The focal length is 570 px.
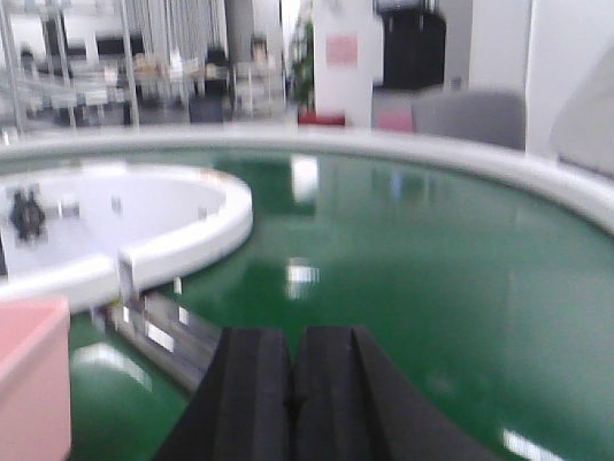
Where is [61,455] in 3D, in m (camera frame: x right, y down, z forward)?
(-0.160, 0.147, 0.373)

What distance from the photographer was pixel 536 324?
55.1 centimetres

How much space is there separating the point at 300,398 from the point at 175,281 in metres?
0.593

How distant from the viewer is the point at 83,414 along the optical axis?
434 mm

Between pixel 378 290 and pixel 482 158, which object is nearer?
pixel 378 290

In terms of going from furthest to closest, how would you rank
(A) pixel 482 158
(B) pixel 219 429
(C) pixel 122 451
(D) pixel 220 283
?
(A) pixel 482 158, (D) pixel 220 283, (C) pixel 122 451, (B) pixel 219 429

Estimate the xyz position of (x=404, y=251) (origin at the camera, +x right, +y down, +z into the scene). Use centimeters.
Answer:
(12.6, 2.7, 74.5)

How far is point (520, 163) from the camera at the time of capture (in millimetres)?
1059

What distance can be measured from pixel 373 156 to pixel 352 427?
1239 millimetres

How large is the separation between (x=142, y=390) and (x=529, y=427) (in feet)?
0.966

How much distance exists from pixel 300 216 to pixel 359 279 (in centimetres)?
25.7

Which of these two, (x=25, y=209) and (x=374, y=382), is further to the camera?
(x=25, y=209)

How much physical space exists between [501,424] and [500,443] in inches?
0.77

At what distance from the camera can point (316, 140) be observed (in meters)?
1.458

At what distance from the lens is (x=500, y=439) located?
0.398 m

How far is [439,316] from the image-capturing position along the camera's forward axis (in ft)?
1.879

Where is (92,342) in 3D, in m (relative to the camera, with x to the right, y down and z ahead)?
(-0.204, 0.106, 0.539)

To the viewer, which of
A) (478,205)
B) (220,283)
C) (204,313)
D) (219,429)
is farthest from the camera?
(478,205)

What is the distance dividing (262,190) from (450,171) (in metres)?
0.380

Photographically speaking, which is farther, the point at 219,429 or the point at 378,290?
the point at 378,290

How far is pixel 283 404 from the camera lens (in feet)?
0.310

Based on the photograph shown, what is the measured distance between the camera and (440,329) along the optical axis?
54.7 cm

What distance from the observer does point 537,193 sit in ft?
3.203
